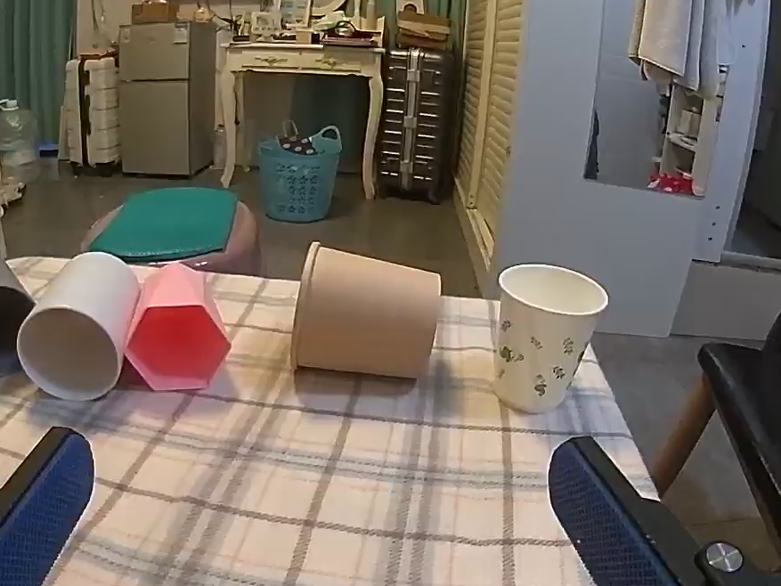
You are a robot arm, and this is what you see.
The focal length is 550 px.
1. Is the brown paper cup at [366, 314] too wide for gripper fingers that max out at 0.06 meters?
yep
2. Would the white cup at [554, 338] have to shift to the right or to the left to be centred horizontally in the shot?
left
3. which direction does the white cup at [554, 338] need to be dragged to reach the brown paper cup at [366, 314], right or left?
left
